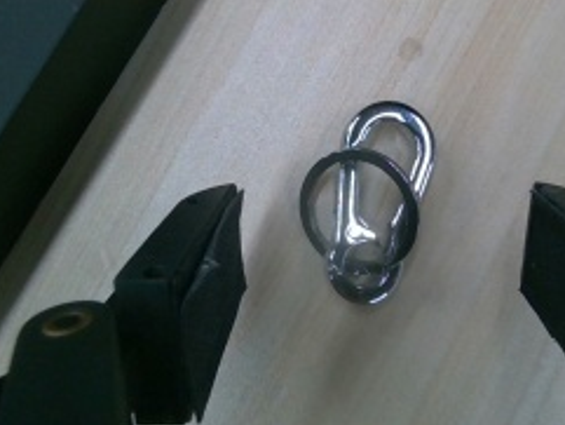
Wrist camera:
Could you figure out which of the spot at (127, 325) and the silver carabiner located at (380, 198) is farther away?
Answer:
The silver carabiner located at (380, 198)
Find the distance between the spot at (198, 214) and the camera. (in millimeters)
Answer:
89 millimeters
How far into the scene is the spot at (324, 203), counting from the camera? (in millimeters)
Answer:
130 millimeters
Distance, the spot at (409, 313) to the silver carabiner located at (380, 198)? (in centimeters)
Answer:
3.0 centimeters
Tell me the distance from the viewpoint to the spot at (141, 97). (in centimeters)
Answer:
13.3 centimeters
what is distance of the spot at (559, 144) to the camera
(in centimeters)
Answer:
12.5 centimeters
